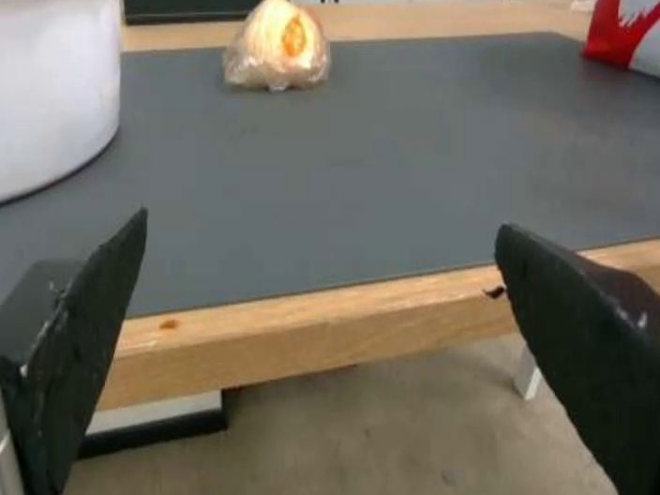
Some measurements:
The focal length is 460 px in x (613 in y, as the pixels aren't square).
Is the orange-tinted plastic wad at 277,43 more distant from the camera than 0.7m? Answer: No.
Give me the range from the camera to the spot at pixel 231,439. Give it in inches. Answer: ~44.7in.
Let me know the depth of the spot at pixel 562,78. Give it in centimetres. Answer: ~50.6cm.
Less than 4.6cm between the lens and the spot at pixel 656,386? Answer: No.
